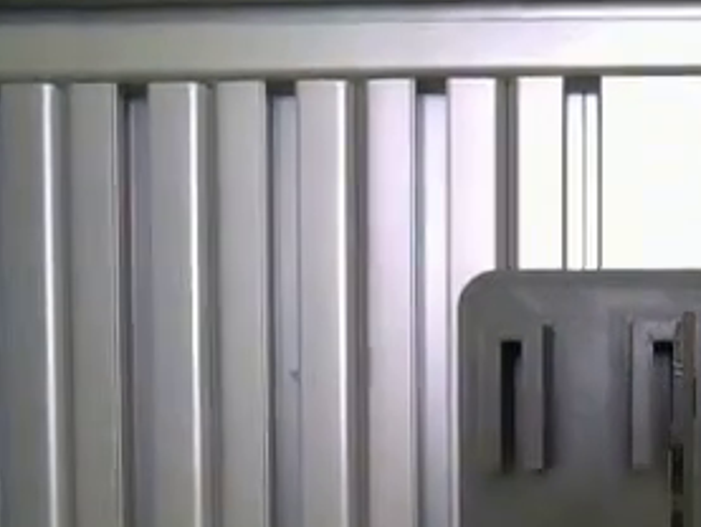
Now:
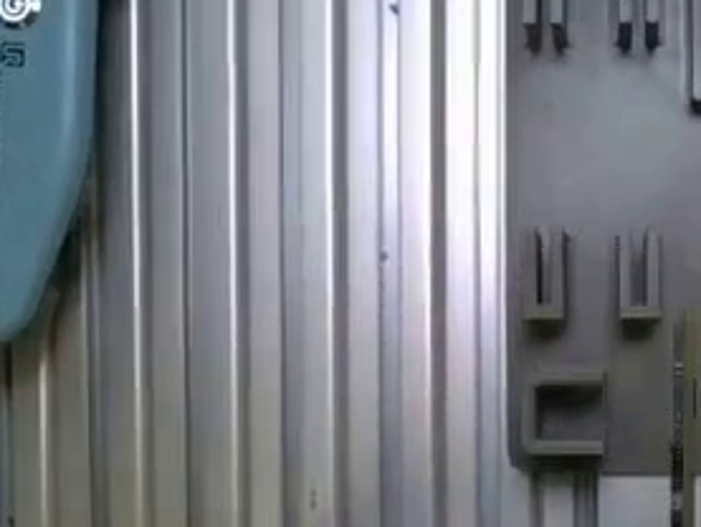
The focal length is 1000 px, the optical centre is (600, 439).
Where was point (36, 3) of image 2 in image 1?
out of view
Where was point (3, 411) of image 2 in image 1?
out of view
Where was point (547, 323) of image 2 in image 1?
out of view
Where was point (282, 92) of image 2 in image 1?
[120, 499]
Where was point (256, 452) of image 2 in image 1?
out of view
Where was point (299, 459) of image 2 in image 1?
out of view
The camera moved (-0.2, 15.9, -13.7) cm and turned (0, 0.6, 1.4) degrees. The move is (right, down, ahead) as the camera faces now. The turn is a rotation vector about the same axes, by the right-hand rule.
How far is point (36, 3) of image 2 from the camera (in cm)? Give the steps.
Same point in image 1: out of view, so can't triangulate
Depth ≈ 35.9 cm
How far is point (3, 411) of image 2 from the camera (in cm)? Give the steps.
Same point in image 1: out of view, so can't triangulate
Depth ≈ 40.5 cm
